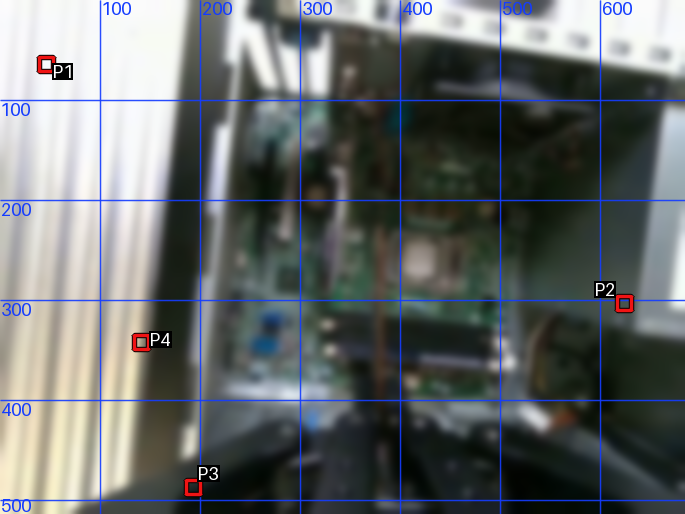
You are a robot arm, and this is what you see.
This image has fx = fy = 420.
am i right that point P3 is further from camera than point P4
No.
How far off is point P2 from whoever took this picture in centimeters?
24.9
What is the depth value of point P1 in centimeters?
36.4
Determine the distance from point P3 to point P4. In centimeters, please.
33.7
